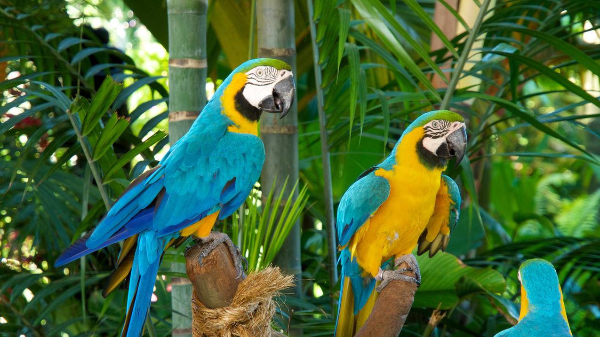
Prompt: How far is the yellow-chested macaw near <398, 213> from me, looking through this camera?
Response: 1.56 meters

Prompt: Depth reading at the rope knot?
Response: 1.41 meters

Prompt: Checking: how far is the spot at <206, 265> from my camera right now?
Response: 1.43 meters

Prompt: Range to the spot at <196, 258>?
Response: 1.44 meters

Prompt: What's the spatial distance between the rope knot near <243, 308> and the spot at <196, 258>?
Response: 0.12 meters

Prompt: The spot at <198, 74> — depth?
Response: 1.71 meters

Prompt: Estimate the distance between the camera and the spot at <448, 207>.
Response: 1.61 meters

